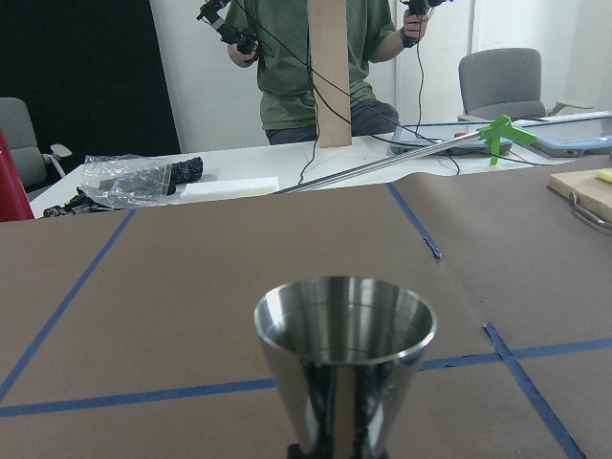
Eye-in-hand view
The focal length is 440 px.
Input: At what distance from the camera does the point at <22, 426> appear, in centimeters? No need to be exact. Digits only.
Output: 32
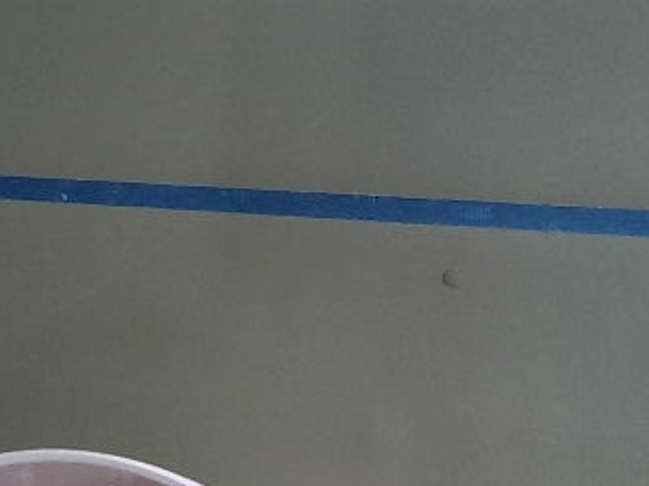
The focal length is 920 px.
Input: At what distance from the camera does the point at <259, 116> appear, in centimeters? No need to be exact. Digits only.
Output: 37
